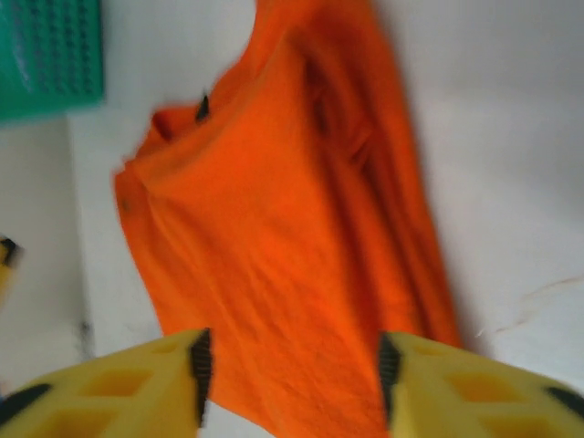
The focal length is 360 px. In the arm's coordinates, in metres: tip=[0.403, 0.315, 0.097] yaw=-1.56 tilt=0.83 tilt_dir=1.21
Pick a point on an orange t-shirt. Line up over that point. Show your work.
Orange t-shirt: at (273, 238)
Going straight down, the gripper lands at: (422, 278)
Gap right in the image: about -0.075 m
Gap up in the image: about 0.005 m
Image right, in the arm's axes = (cos(yaw), sin(yaw)) = (cos(-1.56), sin(-1.56)) = (0.011, -1.000)
Image up, in the arm's axes = (-sin(yaw), cos(yaw)) = (1.000, 0.011)
Move = gap right * image right + gap up * image up = -0.075 * (0.011, -1.000) + 0.005 * (1.000, 0.011) = (0.004, 0.075) m
New position = tip + move = (0.403, 0.315) + (0.004, 0.075) = (0.407, 0.390) m
Distance to move = sqrt(0.004^2 + 0.075^2) = 0.075 m
Lined up before the move (within 0.02 m)? 0.075 >= 0.02, so no
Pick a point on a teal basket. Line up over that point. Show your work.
Teal basket: at (50, 55)
Going straight down, the gripper lands at: (422, 278)
Gap right in the image: about -0.335 m
Gap up in the image: about 0.133 m
Image right, in the arm's axes = (cos(yaw), sin(yaw)) = (cos(-1.56), sin(-1.56)) = (0.011, -1.000)
Image up, in the arm's axes = (-sin(yaw), cos(yaw)) = (1.000, 0.011)
Move = gap right * image right + gap up * image up = -0.335 * (0.011, -1.000) + 0.133 * (1.000, 0.011) = (0.129, 0.336) m
New position = tip + move = (0.403, 0.315) + (0.129, 0.336) = (0.532, 0.651) m
Distance to move = sqrt(0.129^2 + 0.336^2) = 0.360 m
Lined up before the move (within 0.02 m)? 0.360 >= 0.02, so no
